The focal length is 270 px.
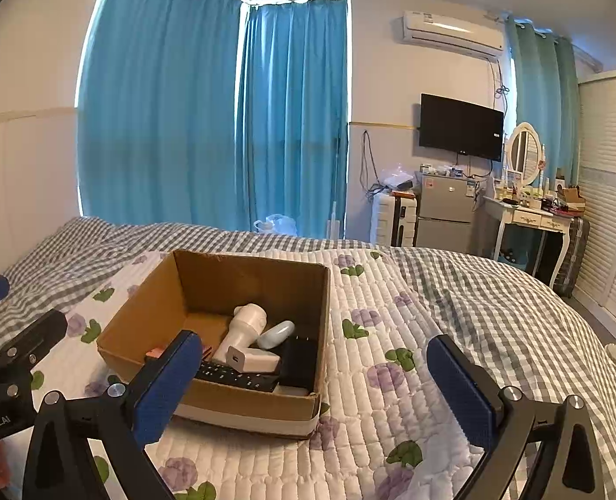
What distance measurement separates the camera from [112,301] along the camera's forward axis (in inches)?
14.29

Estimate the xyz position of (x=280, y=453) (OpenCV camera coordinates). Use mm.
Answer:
(-29, 199, 209)

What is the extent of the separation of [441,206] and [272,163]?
1.45 m

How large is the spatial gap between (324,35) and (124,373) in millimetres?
2582

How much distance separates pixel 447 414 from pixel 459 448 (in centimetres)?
4.4

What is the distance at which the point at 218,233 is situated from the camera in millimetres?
671

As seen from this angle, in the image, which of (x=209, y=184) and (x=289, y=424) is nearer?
(x=289, y=424)

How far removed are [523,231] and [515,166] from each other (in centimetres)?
55.5

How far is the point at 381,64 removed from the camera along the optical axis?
1753 mm

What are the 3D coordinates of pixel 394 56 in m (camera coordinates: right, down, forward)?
(0.687, -1.576, 1.697)

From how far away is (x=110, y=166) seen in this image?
987 mm

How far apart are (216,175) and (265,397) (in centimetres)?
198.4

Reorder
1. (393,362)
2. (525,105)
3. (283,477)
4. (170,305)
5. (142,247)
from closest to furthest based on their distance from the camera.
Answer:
(283,477), (393,362), (170,305), (142,247), (525,105)

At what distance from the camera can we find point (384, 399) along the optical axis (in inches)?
9.83

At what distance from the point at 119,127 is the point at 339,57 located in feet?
5.91

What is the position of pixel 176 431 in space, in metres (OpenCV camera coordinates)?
(-0.146, 0.197, 0.220)

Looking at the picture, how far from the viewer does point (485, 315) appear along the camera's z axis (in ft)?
1.04

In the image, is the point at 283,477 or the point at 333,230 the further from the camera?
the point at 333,230

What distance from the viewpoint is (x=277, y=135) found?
7.207 feet

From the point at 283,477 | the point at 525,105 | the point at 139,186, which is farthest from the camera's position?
the point at 525,105

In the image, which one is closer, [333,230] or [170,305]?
[170,305]

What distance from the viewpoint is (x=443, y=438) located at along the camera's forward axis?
0.514 feet

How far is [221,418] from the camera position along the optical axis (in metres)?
0.21
